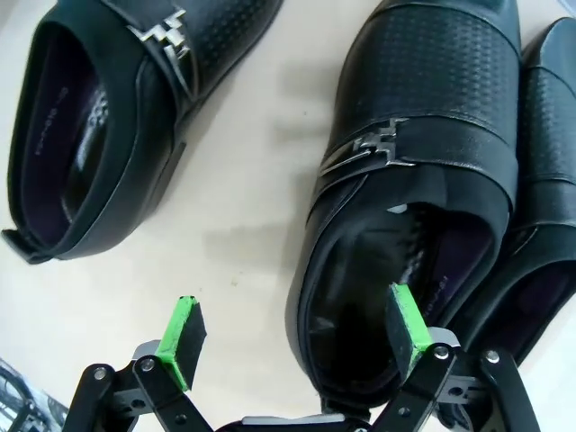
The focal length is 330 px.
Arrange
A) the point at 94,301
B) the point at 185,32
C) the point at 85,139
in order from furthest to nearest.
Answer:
the point at 94,301 → the point at 85,139 → the point at 185,32

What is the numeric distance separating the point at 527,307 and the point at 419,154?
121 mm

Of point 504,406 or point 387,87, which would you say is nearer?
point 504,406

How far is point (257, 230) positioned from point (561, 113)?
0.199m

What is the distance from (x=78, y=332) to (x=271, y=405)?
0.633ft

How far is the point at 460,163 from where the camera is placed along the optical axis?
0.332ft

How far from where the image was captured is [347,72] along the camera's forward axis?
0.159 meters

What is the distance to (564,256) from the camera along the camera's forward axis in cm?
10.1

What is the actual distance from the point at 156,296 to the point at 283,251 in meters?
0.106

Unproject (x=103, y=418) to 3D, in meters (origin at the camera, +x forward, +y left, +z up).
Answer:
(0.070, 0.053, -0.055)

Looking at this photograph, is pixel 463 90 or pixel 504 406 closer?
pixel 504 406

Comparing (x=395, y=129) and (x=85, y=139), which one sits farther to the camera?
(x=85, y=139)

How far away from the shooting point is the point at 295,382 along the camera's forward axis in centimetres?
24.9

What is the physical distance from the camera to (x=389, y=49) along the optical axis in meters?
0.136

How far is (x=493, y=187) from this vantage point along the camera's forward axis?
9.9 cm

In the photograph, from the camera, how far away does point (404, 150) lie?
0.361 ft

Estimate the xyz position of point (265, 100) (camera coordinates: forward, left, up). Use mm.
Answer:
(185, 14, 74)

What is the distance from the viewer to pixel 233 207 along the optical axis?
206 mm

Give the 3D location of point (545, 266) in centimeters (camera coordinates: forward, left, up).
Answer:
(13.0, -13.3, -2.2)

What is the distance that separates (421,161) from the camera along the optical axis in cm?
10.6

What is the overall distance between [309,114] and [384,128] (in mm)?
76

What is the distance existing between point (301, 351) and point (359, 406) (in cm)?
3.8

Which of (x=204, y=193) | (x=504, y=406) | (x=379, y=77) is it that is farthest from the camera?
(x=204, y=193)
